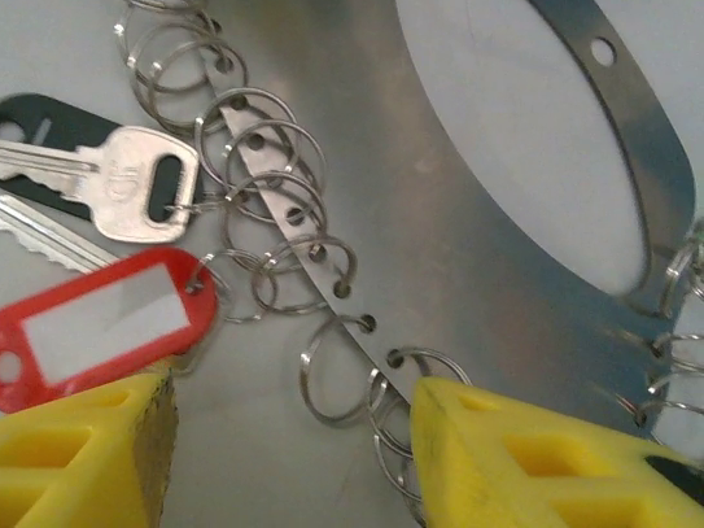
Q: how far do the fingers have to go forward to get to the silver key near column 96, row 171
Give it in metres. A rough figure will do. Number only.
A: 0.03
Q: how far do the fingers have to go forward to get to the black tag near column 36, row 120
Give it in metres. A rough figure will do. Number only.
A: 0.04
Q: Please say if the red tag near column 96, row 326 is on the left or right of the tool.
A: left
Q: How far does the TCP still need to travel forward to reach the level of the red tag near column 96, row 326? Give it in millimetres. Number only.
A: 13
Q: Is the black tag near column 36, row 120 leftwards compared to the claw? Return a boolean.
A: True
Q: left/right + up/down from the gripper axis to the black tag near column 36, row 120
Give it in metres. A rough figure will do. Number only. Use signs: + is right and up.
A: (-0.05, 0.04)
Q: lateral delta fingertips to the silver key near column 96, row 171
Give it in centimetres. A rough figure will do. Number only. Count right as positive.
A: -4
